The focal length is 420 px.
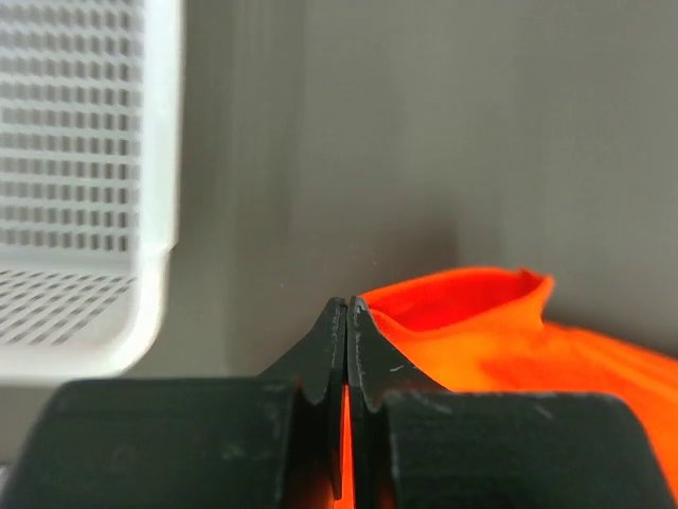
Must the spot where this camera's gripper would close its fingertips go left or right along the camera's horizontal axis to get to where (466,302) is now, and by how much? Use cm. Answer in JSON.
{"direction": "right", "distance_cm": 7.1}

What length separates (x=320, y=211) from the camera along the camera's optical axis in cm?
27.8

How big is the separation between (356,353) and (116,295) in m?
0.20

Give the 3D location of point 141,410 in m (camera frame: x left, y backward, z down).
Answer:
(0.016, -0.033, 0.012)

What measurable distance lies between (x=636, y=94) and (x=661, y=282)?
12.8cm

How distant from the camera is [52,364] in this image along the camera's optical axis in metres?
0.18

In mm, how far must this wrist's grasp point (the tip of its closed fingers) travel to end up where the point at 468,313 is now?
123

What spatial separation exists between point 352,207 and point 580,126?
160 mm

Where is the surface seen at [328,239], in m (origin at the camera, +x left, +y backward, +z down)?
(0.010, -0.280, -0.011)

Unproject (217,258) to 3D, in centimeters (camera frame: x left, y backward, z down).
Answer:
(8.6, -28.1, 0.2)

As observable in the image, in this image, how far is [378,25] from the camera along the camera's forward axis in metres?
0.27

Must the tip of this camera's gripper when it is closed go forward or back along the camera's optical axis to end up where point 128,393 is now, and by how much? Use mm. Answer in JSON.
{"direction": "back", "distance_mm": 115}

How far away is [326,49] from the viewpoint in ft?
0.88

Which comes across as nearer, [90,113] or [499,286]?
[499,286]

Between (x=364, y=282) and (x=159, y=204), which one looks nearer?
(x=159, y=204)

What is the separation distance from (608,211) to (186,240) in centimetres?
28.6

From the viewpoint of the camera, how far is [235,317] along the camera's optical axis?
0.936 feet

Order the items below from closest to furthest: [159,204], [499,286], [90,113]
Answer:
1. [159,204]
2. [499,286]
3. [90,113]

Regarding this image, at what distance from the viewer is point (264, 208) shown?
278 millimetres

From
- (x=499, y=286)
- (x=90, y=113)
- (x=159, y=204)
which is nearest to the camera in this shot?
(x=159, y=204)

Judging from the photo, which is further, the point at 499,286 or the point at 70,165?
the point at 70,165

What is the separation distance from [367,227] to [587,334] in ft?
0.54

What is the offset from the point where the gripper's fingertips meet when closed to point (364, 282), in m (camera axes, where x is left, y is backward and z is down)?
(-0.013, -0.133, -0.001)

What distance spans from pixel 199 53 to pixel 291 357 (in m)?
0.25

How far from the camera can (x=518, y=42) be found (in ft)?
0.87

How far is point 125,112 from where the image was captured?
26.6 centimetres

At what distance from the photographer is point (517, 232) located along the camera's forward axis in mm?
279
